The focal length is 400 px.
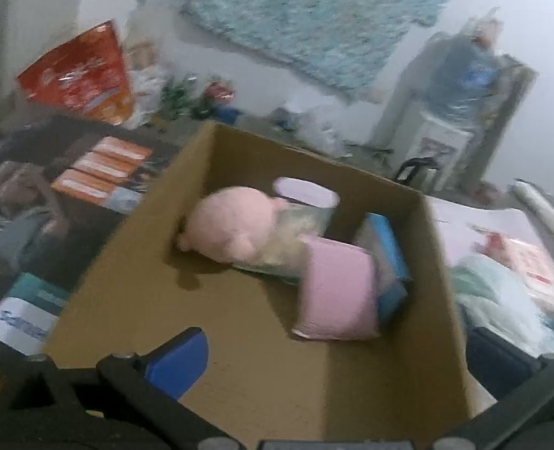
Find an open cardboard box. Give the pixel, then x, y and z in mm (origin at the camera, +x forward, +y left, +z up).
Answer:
(248, 355), at (363, 29, -122)

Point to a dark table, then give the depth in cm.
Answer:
[28,194], 51.0 cm

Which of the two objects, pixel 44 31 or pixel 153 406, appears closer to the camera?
pixel 153 406

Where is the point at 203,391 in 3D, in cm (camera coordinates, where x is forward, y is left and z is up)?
(32.0, 6.6, -14.1)

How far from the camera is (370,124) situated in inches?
76.38

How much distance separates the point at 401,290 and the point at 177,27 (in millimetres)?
1718

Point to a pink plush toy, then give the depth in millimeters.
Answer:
(232, 226), 401 millimeters

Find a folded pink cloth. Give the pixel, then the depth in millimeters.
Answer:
(339, 296), 398 millimeters

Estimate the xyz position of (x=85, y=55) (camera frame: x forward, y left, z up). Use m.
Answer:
(1.208, 0.694, 0.590)

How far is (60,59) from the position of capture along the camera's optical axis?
1151 mm

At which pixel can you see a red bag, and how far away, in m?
(82, 74), 1.235 m

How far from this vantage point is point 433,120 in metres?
1.653

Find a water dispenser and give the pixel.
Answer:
(457, 103)

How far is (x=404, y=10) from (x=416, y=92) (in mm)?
416

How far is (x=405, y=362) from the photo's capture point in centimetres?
36.6

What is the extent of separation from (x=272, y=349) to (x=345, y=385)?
7.9 centimetres

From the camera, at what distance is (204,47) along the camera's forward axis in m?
1.732

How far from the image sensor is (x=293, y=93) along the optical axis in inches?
73.55

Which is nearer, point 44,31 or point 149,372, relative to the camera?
point 149,372

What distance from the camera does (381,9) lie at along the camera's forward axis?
62.38 inches

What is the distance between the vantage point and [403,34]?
1.649 meters

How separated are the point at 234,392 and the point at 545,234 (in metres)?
0.724

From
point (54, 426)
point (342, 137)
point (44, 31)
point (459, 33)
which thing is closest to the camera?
point (54, 426)
